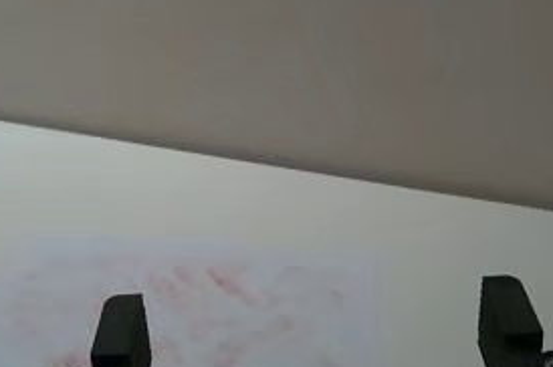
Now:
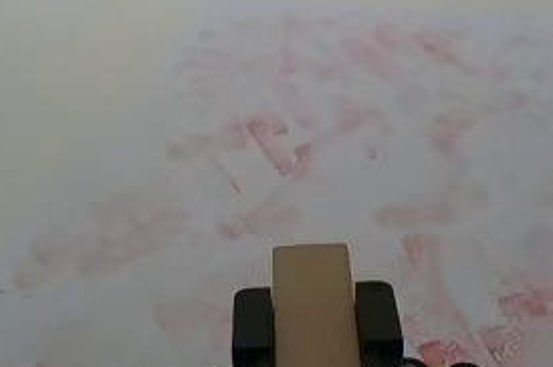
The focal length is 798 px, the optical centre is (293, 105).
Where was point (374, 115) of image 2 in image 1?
[169, 346]
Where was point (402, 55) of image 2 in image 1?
[195, 288]
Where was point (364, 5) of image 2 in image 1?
[167, 242]
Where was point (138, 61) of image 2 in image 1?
out of view
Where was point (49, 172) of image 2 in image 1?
out of view
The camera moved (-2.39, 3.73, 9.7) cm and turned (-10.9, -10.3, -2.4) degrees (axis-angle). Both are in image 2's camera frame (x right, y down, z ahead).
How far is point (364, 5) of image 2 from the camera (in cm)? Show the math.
In image 1: (167, 242)
Lens distortion: small
Without the rotation = (167, 242) rotated by (10.9, 10.3, 2.4) degrees = (310, 86)
Disparity in y = 86 - 5 = 81 px
Pixels from centre = 86 - 105 = -19 px
Depth = (focal length * move down - pixels from centre * move ahead) / disparity = (798 * 3.73 - (-19) * 9.7) / 81 = (2976.54 - (-184.3)) / 81 = 3160.84 / 81 = 39.0 cm
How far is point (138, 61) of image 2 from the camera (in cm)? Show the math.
In image 1: out of view, so can't triangulate
Depth by eye ≈ 35.0 cm
